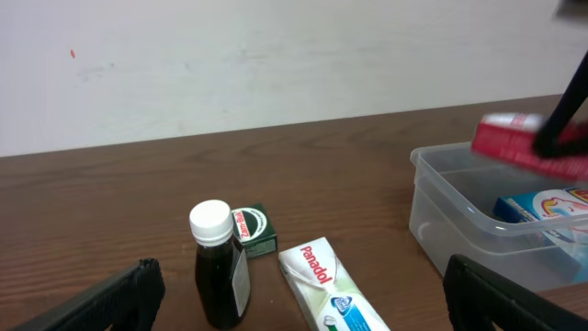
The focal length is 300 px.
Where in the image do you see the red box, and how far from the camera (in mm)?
(514, 142), 239 mm

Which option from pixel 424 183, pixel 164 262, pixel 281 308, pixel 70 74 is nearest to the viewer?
pixel 281 308

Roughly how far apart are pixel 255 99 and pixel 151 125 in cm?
20.6

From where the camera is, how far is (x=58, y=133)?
540 millimetres

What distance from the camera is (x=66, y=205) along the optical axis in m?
0.406

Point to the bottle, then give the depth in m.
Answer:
(220, 267), 0.217 m

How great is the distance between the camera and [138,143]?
1.880 feet

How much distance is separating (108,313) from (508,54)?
0.846 metres

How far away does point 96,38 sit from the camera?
483mm

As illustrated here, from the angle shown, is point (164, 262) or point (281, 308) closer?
point (281, 308)

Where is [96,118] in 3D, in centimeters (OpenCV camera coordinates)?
(-36.7, -8.8, 54.1)

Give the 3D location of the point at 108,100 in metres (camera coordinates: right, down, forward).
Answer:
(-0.337, -0.118, 0.532)

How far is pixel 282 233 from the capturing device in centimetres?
35.1

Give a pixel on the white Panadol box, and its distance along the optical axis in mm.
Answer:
(327, 285), 251 mm

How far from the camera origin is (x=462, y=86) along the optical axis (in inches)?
26.83

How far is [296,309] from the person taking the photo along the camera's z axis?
0.266 meters

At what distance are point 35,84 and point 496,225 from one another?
67.4cm

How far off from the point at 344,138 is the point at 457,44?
12.86 inches

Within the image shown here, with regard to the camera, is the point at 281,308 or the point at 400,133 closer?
the point at 281,308

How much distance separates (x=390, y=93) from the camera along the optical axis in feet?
2.132
